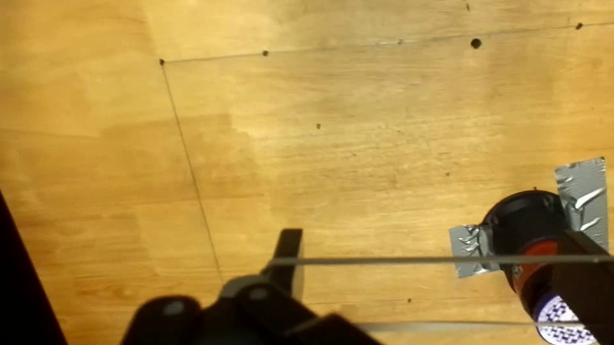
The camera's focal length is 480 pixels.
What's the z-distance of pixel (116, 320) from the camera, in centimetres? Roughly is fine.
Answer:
63 centimetres
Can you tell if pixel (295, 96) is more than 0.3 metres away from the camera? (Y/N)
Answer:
Y
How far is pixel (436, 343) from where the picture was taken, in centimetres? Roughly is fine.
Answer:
57 centimetres
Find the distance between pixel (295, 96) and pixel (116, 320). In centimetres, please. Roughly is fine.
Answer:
39 centimetres
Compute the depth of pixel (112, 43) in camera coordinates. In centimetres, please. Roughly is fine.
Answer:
48 centimetres
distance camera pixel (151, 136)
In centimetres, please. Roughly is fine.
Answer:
51 centimetres
